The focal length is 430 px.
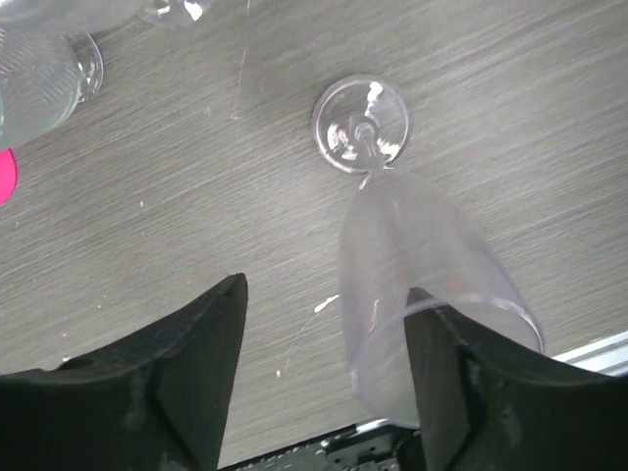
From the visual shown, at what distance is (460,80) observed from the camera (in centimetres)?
28.3

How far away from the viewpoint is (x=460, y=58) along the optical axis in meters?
0.277

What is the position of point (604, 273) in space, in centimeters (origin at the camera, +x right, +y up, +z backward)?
(25.5, -3.3, -35.8)

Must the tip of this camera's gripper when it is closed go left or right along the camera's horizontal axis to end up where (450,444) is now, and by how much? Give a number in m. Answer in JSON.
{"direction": "right", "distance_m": 0.025}

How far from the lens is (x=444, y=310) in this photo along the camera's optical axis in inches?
4.18

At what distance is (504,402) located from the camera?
59mm

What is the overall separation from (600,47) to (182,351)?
1.073 ft

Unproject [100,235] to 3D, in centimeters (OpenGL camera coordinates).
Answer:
(-16.1, 0.0, -32.6)

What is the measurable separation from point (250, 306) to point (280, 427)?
0.151 metres

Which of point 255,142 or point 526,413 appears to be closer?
point 526,413

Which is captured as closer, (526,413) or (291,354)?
(526,413)

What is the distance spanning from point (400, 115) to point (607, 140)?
0.159 meters

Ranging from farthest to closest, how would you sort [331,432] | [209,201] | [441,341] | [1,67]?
1. [331,432]
2. [209,201]
3. [1,67]
4. [441,341]

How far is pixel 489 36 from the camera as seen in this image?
0.271m

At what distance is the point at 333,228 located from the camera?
0.330 meters

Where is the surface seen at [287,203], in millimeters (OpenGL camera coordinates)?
(-19, 24, -320)

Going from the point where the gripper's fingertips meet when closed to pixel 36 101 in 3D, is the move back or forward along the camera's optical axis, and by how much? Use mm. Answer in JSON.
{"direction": "forward", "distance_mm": 51}

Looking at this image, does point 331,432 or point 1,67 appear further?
point 331,432

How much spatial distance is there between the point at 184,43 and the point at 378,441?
39.8 centimetres

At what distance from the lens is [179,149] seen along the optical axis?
0.980ft

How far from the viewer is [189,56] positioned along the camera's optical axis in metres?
0.272

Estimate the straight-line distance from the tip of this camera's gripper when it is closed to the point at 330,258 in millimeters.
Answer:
193

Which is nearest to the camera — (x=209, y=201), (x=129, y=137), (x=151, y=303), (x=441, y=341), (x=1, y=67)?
(x=441, y=341)

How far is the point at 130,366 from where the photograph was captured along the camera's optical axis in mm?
71

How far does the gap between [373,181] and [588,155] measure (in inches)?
6.46

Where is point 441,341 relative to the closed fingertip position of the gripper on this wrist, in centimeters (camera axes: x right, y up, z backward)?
(2.5, -0.6, 5.7)

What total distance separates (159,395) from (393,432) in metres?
0.409
